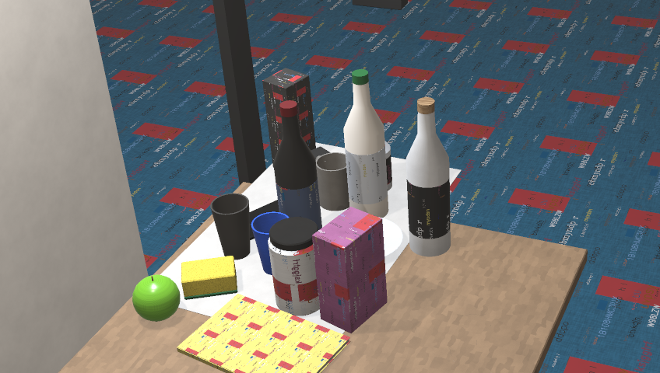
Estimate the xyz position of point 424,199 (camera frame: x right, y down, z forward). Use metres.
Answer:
(0.167, 0.023, 1.815)

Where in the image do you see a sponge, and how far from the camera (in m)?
(208, 277), 1.808 m

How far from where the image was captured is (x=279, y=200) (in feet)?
6.107

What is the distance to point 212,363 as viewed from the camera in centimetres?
166.7

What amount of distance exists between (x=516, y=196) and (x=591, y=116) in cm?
62.2

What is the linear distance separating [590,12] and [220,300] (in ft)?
10.816

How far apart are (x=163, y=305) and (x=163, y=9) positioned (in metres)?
3.532

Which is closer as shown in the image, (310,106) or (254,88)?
(310,106)

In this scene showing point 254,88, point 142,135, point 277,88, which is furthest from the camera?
point 142,135

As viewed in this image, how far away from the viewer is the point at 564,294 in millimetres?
1761

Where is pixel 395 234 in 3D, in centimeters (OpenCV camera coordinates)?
(12.3, 8.9, 192.3)

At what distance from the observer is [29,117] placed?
1990mm

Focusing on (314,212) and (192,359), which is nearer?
(192,359)

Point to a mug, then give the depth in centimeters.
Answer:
[332, 181], 199.4 centimeters

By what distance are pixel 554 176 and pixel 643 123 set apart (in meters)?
0.499

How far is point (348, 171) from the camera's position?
77.00 inches

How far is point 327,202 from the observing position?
79.73 inches

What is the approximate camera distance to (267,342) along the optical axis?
1.699 metres

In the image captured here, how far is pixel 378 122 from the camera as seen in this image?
190.3 centimetres
